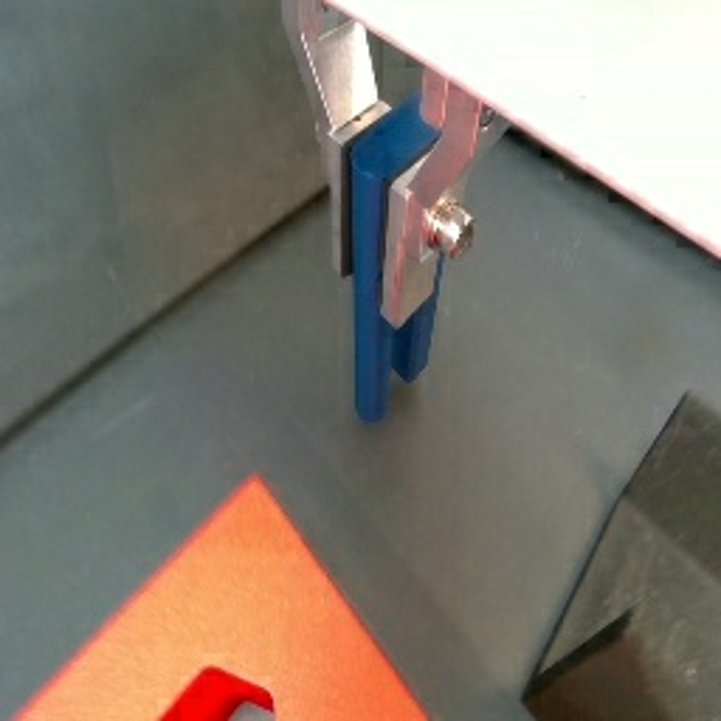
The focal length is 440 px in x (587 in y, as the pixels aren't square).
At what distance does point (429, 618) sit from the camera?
0.168m

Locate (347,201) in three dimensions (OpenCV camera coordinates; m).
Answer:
(-0.001, -0.038, 0.137)

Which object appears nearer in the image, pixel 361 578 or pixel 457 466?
pixel 361 578

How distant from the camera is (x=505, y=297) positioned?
0.245m

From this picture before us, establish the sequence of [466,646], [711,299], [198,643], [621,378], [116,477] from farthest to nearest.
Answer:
[711,299]
[621,378]
[116,477]
[466,646]
[198,643]

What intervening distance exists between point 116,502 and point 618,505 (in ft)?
0.697

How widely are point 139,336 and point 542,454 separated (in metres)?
0.205

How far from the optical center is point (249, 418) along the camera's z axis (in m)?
0.210

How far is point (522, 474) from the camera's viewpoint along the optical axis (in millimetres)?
195

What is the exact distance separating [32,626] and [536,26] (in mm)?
213

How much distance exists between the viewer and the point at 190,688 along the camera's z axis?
11.4cm

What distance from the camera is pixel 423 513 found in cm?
18.7

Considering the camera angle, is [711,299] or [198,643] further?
[711,299]

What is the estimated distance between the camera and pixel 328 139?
5.10 inches

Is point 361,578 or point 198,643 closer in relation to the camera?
point 198,643

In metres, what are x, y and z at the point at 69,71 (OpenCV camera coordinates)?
(-0.134, -0.103, 0.206)

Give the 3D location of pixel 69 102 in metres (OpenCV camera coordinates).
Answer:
(-0.134, -0.093, 0.206)

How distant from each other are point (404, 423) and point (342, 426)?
29mm

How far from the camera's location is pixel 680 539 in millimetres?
172

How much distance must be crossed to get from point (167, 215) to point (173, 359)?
0.188 feet

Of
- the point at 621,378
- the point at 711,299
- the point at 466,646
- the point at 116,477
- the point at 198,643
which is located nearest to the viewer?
the point at 198,643

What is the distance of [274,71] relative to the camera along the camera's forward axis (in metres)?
0.259

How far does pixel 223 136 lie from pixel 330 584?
197 millimetres
